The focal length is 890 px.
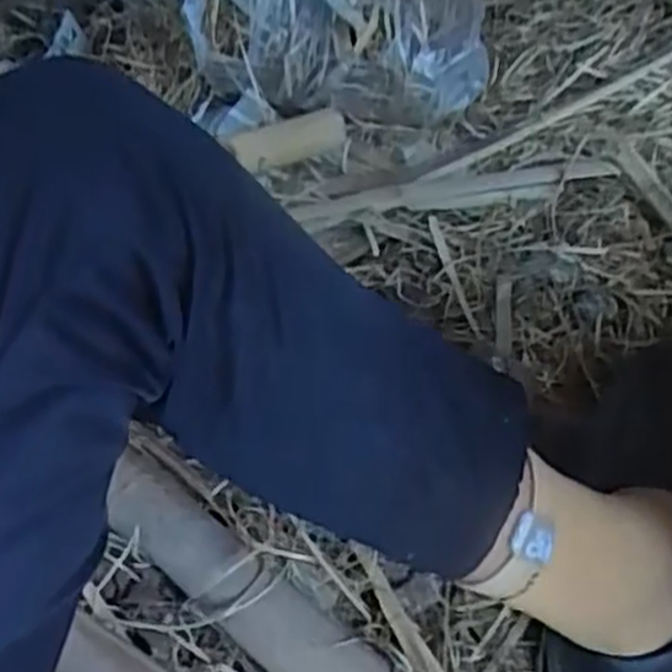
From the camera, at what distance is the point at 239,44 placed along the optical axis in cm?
86.6

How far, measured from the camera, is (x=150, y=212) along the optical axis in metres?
0.360

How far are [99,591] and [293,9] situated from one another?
21.88 inches

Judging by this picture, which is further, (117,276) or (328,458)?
(328,458)

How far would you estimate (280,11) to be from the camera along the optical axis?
852 millimetres

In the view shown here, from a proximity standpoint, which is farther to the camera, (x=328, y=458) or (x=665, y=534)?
(x=665, y=534)

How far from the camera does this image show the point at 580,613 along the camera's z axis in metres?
0.526

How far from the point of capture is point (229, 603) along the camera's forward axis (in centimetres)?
57.8

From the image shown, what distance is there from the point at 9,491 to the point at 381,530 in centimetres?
20.9

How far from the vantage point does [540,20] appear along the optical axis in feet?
3.558

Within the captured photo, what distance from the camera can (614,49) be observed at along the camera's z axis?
3.243 ft

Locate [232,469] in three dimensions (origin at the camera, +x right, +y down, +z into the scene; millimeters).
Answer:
(-52, 66, 445)

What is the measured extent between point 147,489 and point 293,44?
18.64 inches

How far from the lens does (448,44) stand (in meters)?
0.904

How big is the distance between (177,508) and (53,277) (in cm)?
32.0

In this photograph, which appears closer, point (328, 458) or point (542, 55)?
point (328, 458)

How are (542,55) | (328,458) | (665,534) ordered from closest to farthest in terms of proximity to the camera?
(328,458) → (665,534) → (542,55)

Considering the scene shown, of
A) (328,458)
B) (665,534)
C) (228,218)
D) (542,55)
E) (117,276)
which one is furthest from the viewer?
(542,55)

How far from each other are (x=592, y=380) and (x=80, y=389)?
1.749ft

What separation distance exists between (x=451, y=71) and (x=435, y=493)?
0.580 m

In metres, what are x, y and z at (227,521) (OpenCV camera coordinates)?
(-0.079, 0.134, 0.645)

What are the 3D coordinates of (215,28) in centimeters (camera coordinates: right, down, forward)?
(-11.9, -30.2, 86.6)

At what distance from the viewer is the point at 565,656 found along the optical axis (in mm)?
566
